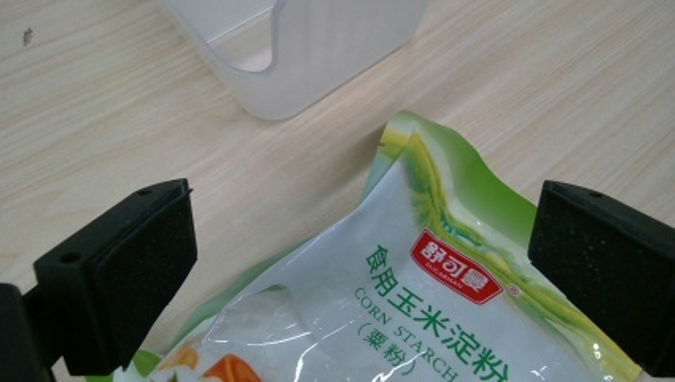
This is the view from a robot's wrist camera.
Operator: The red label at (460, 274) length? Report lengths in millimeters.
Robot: 37 mm.
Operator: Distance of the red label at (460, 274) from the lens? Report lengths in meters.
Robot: 0.147 m.
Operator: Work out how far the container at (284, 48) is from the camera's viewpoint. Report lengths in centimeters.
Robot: 14.5 cm.
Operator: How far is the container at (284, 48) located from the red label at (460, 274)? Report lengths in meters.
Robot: 0.122 m.
